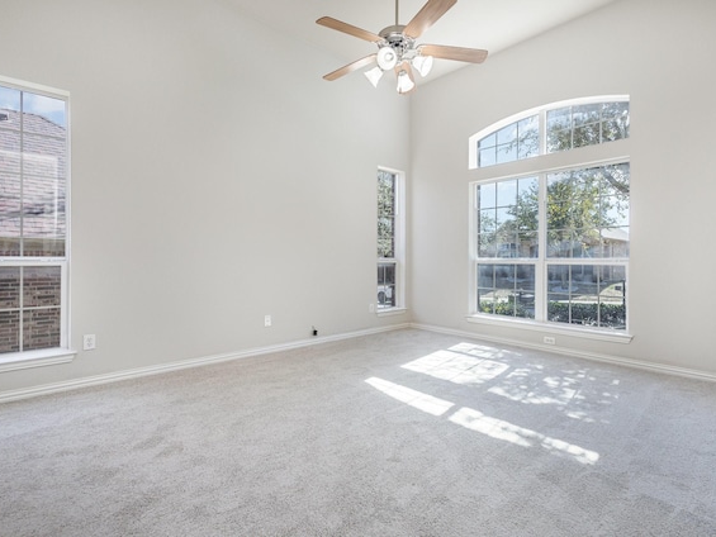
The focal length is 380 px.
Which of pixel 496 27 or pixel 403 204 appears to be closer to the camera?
pixel 496 27

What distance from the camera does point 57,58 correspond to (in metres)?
3.06

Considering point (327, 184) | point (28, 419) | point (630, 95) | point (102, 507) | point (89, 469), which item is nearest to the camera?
point (102, 507)

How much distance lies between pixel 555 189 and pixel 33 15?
16.7 ft

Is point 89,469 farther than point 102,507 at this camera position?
Yes

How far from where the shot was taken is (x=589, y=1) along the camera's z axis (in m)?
3.79

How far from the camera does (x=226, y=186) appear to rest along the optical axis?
3.99m

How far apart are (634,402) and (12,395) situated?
4.71m

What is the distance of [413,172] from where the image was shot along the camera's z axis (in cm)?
581

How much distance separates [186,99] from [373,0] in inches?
81.1

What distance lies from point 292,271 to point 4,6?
10.4 feet

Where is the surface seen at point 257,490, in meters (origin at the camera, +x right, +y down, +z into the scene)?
(-0.47, 1.04, 1.78)

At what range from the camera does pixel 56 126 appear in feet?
10.3

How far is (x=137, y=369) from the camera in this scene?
3.48 meters

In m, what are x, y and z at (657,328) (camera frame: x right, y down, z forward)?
(2.90, 0.58, 3.61)

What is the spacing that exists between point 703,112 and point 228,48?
15.0 feet

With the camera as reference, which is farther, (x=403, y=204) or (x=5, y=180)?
(x=403, y=204)

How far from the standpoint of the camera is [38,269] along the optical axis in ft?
10.2

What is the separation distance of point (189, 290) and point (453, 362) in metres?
2.76

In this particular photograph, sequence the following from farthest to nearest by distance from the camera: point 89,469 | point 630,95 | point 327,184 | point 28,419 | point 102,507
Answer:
point 327,184, point 630,95, point 28,419, point 89,469, point 102,507

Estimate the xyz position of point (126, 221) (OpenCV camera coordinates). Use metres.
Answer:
(-2.04, -0.42, 3.39)

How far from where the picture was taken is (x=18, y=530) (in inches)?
60.7

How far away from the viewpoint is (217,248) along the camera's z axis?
3954 millimetres
